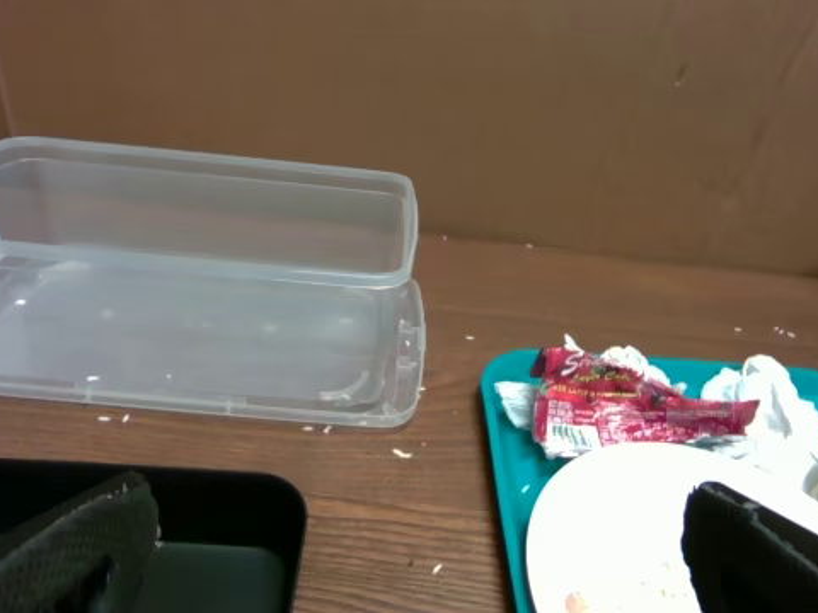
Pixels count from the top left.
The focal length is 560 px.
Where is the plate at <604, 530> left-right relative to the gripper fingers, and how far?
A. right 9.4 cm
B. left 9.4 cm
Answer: A.
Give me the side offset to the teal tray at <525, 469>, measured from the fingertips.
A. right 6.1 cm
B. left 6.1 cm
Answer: A.
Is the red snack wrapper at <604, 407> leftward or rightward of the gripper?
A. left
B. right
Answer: B.
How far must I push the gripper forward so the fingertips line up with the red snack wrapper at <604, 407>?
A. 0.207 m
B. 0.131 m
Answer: A.
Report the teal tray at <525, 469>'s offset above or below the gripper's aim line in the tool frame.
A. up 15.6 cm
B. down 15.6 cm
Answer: B.
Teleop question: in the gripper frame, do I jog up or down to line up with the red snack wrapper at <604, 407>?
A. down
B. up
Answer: A.
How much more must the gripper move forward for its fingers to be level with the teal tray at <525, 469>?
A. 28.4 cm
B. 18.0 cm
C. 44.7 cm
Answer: B.
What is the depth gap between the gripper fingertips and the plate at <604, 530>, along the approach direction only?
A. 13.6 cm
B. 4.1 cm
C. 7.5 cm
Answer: A.
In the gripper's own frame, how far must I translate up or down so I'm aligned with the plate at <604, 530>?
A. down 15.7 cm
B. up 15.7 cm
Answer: A.
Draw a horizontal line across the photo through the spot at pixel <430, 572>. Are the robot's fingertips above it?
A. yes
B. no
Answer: A.
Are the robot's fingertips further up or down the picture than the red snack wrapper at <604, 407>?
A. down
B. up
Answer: A.
